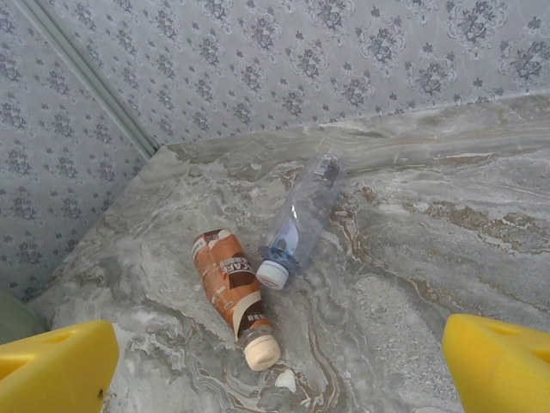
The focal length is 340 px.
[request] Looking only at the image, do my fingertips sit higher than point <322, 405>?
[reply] yes
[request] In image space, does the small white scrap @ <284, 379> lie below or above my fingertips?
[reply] below
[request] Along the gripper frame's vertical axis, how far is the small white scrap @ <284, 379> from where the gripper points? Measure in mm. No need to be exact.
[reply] 203 down
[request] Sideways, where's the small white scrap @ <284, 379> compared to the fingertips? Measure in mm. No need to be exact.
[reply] 8 right
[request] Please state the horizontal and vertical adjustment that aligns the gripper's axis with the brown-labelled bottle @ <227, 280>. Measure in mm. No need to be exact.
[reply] 51 left and 146 down
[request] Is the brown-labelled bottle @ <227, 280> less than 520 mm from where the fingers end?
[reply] yes
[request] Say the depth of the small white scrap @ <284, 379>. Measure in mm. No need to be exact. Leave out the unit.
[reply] 307
